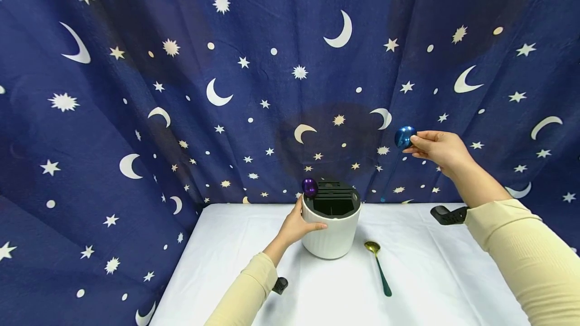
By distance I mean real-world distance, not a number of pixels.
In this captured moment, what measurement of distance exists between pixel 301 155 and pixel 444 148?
13.41 inches

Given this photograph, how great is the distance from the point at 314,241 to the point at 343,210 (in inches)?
4.90

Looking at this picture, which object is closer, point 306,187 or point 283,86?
point 283,86

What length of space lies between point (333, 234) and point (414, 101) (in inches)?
15.39

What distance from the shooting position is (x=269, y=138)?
0.61 meters

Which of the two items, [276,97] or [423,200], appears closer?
[276,97]

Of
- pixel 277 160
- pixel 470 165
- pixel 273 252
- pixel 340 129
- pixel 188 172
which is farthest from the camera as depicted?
pixel 188 172

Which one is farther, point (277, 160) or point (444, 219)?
point (277, 160)

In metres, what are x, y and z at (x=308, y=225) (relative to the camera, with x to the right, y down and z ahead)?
(0.063, 0.166, 0.501)

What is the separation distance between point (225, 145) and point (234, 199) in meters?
0.29

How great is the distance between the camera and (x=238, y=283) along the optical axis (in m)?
0.37

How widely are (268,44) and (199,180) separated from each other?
541 millimetres

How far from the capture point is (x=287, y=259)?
2.035ft

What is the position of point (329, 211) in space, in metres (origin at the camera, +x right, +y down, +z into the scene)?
(0.124, 0.141, 0.548)

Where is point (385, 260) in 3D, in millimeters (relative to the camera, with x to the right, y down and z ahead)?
(292, 305, 595)

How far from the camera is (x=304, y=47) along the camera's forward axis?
43.4 cm

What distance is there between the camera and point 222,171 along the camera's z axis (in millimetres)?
717

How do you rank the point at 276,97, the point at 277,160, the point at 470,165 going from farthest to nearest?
the point at 277,160 > the point at 276,97 > the point at 470,165

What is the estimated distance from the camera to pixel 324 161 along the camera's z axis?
0.64 m

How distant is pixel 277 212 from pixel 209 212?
9.97 inches

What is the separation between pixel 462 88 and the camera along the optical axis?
1.651 feet

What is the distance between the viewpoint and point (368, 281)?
55.3 centimetres

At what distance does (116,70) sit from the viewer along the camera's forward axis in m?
0.48
